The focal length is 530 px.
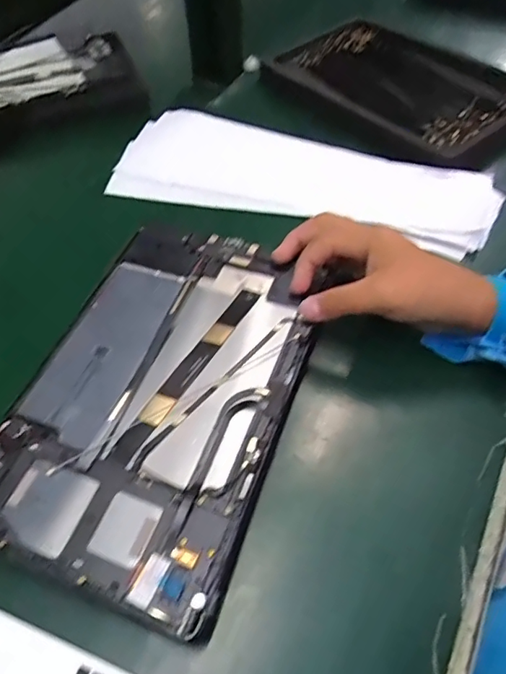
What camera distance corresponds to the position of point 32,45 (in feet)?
1.992

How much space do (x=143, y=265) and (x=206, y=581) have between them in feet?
0.704

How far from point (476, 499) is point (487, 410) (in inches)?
2.23

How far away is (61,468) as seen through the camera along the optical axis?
0.285m

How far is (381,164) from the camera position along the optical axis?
18.41 inches

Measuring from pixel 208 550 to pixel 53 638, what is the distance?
89 mm

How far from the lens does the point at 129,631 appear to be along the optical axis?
264 mm

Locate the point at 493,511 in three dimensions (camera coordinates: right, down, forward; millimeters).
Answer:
(130, 95, 298)

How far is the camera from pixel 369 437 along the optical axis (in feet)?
1.104

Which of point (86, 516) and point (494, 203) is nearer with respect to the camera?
point (86, 516)

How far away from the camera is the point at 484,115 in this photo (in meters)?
0.490

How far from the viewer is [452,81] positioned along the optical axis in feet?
1.820

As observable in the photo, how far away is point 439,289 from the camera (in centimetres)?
31.3

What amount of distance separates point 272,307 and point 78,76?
1.249ft

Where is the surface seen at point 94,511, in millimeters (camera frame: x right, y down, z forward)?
(-82, 90, 273)

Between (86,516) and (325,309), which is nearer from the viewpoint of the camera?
(86,516)

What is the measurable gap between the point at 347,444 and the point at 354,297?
0.303 feet

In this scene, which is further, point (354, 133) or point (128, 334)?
point (354, 133)

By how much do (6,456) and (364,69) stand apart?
509mm

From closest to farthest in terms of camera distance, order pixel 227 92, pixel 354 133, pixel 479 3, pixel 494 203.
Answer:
pixel 494 203 → pixel 354 133 → pixel 227 92 → pixel 479 3

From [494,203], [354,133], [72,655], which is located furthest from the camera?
[354,133]

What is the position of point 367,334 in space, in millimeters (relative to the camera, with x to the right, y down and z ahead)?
(78, -2, 369)

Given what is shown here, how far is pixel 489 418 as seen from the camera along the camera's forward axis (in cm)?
33.0
